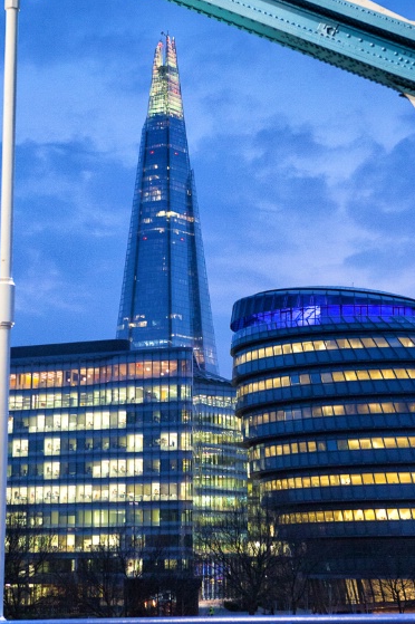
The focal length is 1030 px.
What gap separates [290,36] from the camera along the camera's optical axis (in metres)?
10.5

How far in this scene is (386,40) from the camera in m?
10.3

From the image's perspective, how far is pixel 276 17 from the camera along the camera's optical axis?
10611 millimetres

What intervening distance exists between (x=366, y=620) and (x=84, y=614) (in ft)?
230

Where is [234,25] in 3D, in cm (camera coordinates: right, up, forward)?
(30, 310, 1104)

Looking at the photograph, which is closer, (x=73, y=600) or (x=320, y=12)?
(x=320, y=12)

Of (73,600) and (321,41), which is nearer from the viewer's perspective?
(321,41)

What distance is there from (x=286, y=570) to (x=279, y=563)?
265cm

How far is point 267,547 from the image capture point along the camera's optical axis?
77.0 m

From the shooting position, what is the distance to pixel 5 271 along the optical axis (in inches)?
406

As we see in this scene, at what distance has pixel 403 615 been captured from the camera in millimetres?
8636

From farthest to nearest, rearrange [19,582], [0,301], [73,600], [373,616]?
[73,600] → [19,582] → [0,301] → [373,616]

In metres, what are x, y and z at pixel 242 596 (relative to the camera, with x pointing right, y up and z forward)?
(2.55, -20.65, 75.53)

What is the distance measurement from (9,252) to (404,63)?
437cm

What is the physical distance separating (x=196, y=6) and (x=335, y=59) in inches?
67.9

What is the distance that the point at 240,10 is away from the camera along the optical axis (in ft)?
35.3

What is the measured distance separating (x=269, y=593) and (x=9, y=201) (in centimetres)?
6855

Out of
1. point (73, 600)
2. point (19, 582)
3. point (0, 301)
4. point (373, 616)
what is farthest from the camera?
point (73, 600)

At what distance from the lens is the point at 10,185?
1030 cm

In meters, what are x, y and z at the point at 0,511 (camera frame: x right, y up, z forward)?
(-1.93, -1.86, 9.65)

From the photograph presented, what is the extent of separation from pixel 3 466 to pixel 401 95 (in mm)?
5376

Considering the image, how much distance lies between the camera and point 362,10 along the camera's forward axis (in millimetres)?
10215

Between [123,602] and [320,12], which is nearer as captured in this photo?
[320,12]
